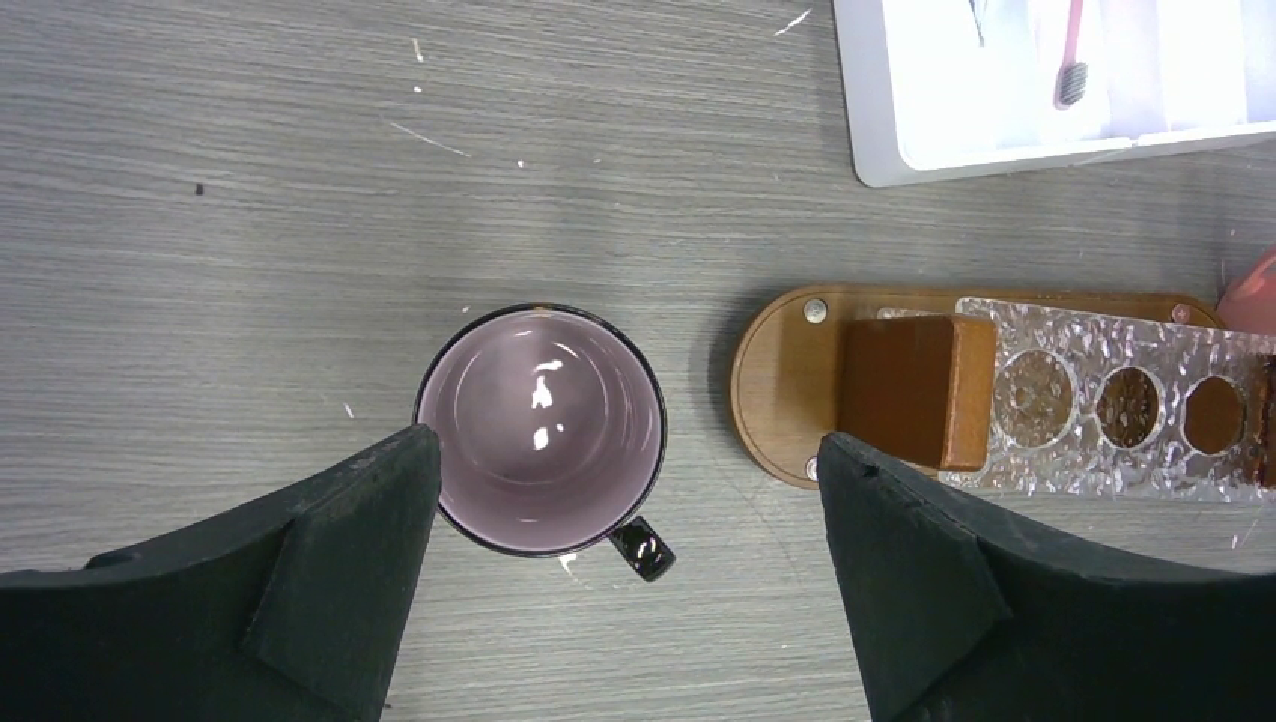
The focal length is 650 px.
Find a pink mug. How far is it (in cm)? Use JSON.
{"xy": [1246, 307], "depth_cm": 37.5}
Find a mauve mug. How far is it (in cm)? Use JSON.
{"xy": [537, 399], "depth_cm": 29.2}
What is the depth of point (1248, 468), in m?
0.285
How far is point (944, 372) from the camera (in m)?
0.243
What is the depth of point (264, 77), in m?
0.280
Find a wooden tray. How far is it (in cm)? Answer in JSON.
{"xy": [786, 367], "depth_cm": 30.9}
